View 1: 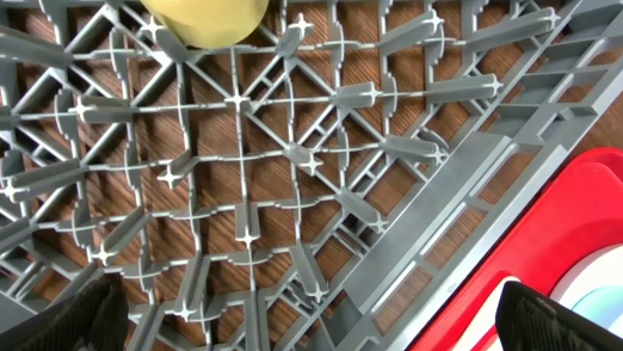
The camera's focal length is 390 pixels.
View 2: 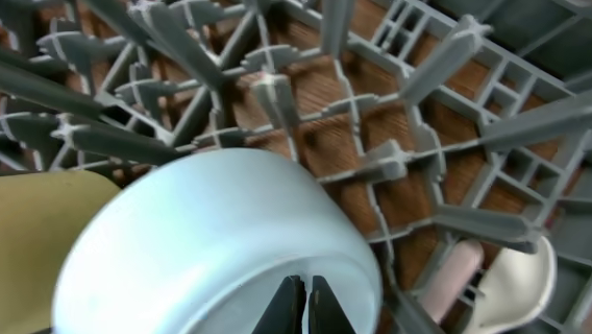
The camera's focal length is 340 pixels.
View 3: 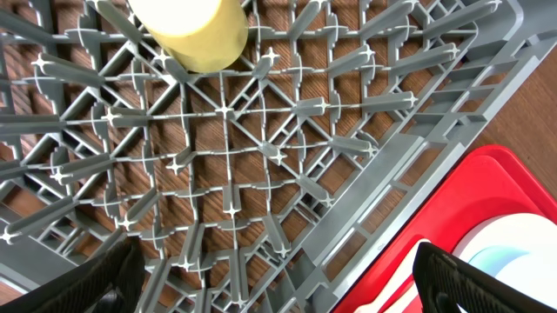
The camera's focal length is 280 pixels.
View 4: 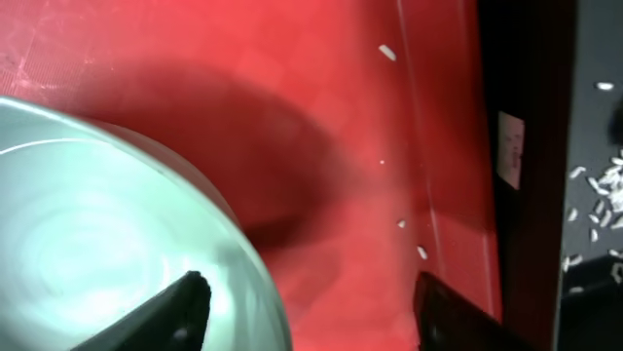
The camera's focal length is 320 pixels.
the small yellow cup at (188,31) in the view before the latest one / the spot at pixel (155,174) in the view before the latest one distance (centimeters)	16.6
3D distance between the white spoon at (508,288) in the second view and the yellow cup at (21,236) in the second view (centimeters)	19.5
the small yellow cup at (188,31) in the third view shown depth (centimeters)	16.8
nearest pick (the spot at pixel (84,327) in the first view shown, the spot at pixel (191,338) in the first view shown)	spot at pixel (84,327) in the first view shown
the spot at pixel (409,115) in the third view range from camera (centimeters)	31.6
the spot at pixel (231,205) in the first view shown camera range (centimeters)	29.7
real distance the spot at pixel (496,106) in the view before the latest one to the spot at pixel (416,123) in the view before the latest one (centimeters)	8.5
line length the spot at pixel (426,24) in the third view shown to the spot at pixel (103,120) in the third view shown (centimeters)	34.7
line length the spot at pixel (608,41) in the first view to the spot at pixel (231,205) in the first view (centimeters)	29.5
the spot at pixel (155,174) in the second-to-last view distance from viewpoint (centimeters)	28.5
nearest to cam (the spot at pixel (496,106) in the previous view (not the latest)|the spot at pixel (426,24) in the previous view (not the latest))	spot at pixel (496,106) in the previous view (not the latest)
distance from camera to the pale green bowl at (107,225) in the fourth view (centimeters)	9.8
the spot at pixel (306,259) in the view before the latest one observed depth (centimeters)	29.0
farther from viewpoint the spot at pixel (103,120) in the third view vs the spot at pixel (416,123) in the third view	spot at pixel (416,123) in the third view
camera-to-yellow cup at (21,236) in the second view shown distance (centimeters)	12.2
